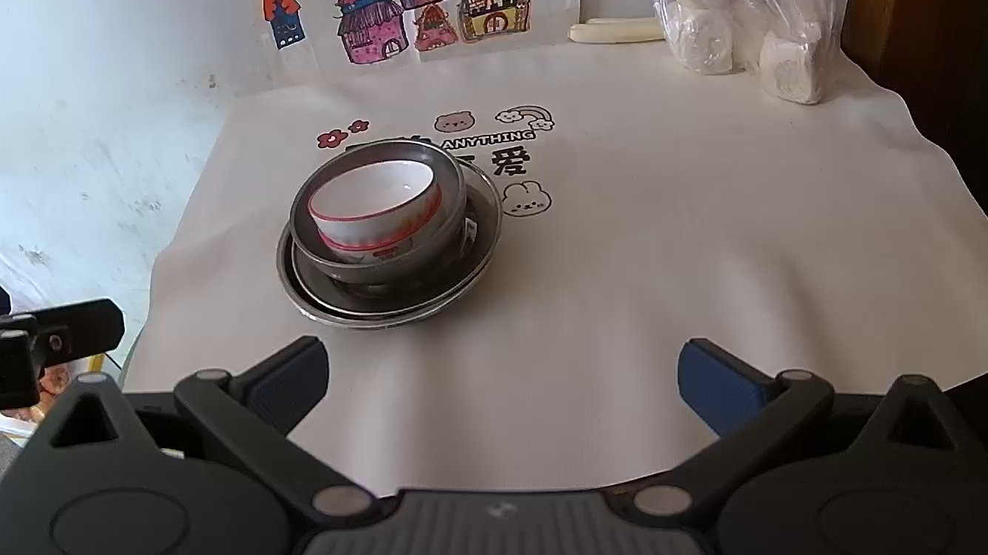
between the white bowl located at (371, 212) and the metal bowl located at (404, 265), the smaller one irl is the white bowl.
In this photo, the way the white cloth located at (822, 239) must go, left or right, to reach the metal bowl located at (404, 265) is left.
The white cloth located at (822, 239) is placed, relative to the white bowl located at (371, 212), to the right in this shot.
